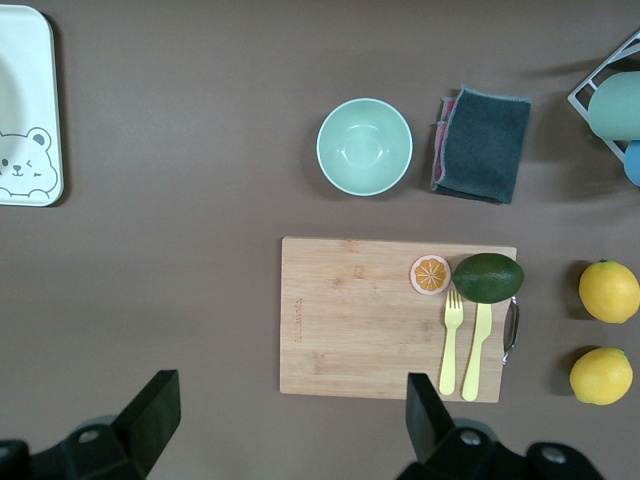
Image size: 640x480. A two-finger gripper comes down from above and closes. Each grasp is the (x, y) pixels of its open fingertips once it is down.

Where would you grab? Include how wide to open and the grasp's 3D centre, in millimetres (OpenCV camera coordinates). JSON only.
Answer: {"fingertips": [[481, 245], [488, 306]], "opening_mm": 83, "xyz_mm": [215, 46, 511]}

